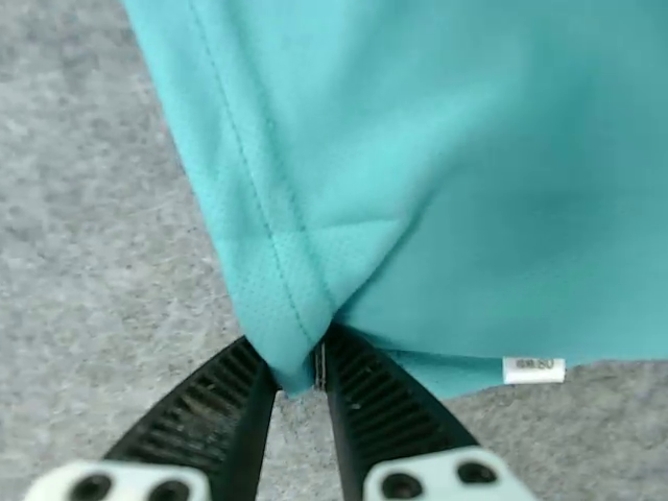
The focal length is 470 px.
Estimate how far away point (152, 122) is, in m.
0.099
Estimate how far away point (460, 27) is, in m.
0.089
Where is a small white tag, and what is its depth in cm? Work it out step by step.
Position in the image: (531, 368)
Edge pixels: (502, 371), (565, 371)
Span in pixels = 565 - 502 = 63 px
Real span: about 1.5 cm
Depth = focal length * real span / span in pixels = 470 * 1.5 / 63 = 11.2 cm
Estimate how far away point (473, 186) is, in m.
0.101
